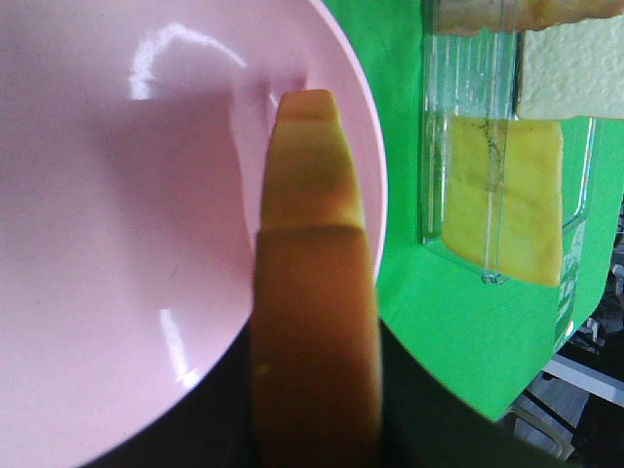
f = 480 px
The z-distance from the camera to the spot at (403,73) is 0.24 m.
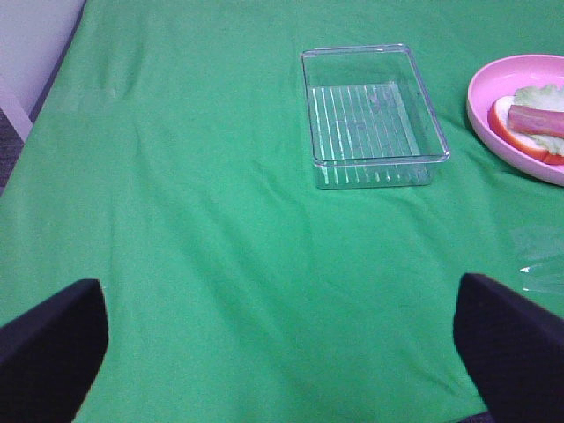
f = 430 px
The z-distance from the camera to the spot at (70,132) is 0.52 m.
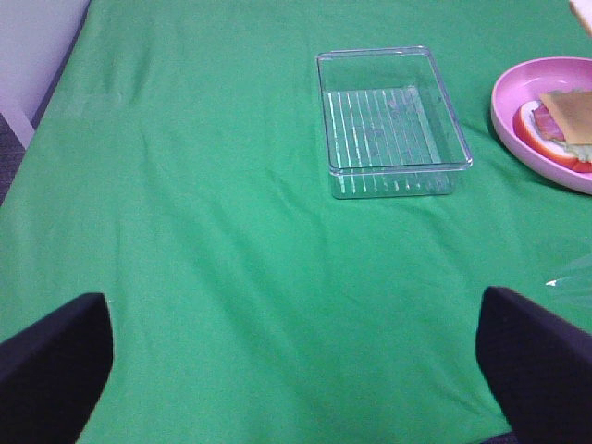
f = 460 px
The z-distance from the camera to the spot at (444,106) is 0.48 m.
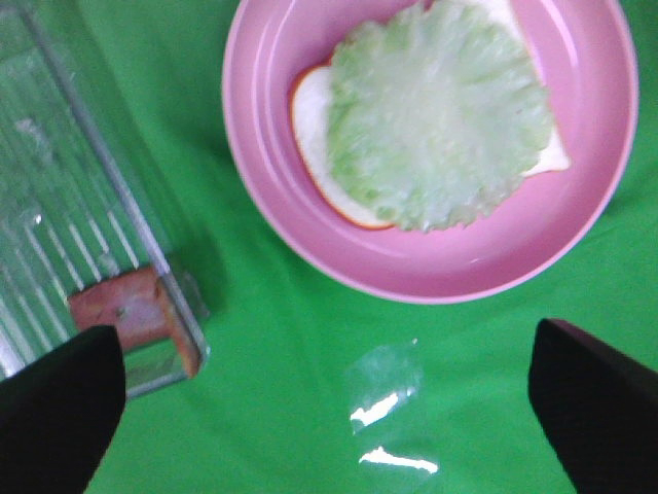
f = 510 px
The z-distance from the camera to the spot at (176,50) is 0.27 m.
